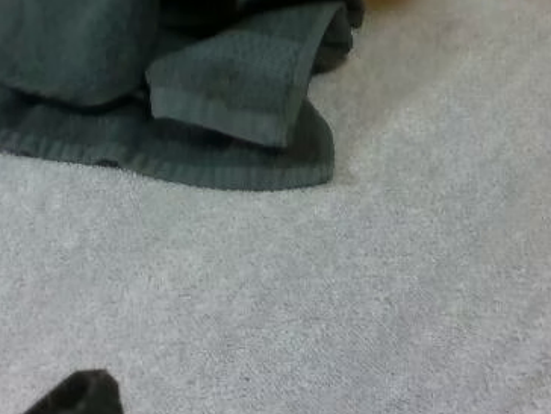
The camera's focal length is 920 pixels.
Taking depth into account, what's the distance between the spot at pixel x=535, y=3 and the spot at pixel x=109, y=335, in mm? 367 mm
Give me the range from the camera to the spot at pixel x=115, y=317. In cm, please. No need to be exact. 47 cm
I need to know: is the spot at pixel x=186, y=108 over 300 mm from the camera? yes
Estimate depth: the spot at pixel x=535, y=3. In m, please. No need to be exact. 0.63 m
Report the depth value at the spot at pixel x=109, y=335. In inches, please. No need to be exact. 18 in
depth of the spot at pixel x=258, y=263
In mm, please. 491 mm
